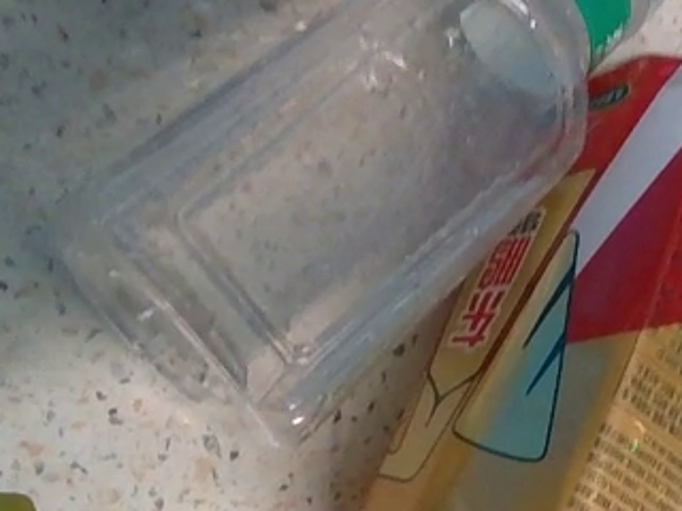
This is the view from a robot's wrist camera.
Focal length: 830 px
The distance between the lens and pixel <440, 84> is 16.7 cm.
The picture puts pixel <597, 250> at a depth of 16.8 cm.
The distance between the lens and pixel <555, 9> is 17.7 cm.
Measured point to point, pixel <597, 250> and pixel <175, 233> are 8.5 cm apart.
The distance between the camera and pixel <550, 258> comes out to 17.1 cm.
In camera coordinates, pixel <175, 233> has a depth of 13.8 cm.
